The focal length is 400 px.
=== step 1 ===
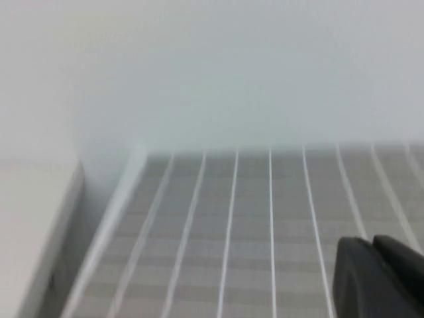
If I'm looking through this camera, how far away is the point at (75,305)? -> 37.8 cm
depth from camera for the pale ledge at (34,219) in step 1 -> 50.2 cm
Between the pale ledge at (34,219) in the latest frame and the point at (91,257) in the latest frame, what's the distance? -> 12.0 cm
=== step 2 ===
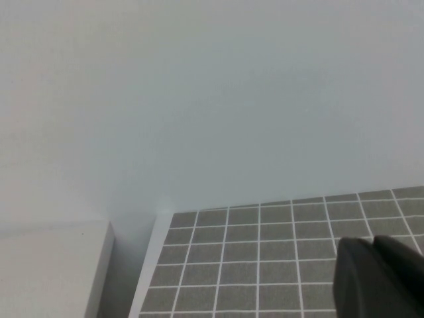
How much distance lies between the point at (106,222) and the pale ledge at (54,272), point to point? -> 11.4 cm
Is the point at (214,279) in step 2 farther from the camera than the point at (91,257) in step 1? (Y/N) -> Y
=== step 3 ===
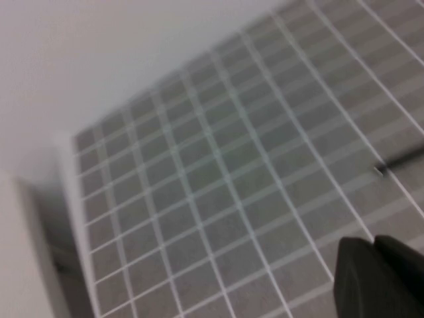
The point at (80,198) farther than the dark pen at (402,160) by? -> 14.3 cm
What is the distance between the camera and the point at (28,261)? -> 53.6 cm
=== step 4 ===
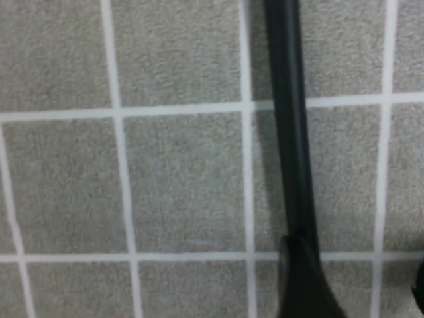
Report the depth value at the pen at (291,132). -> 10.7 cm
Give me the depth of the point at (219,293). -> 13.0 cm
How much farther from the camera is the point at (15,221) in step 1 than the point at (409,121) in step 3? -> 7.1 cm
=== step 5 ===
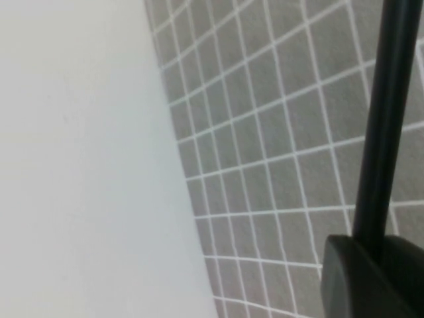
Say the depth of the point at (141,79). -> 45.7 cm
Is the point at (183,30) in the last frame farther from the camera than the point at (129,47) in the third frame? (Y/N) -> N
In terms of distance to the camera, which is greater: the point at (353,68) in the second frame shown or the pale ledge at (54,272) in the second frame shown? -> the pale ledge at (54,272) in the second frame shown
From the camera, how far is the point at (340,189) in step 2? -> 59.9 cm
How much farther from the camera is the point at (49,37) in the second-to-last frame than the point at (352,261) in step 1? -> 2.2 cm
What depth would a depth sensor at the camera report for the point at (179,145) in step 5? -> 46.8 cm
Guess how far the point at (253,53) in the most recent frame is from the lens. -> 33.9 cm
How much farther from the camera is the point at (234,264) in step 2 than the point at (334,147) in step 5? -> 24.0 cm
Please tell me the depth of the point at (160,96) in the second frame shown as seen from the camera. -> 53.5 cm
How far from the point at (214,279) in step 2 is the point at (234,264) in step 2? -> 3.6 cm
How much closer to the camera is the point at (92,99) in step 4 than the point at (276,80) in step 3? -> 41.3 cm
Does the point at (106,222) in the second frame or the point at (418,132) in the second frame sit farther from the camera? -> the point at (106,222) in the second frame
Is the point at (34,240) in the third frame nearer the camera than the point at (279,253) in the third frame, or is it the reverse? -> the point at (279,253) in the third frame
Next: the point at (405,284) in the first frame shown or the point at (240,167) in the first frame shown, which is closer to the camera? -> the point at (405,284) in the first frame shown
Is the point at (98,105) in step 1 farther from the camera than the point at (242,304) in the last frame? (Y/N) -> Y
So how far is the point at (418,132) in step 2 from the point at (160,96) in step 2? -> 34.8 cm
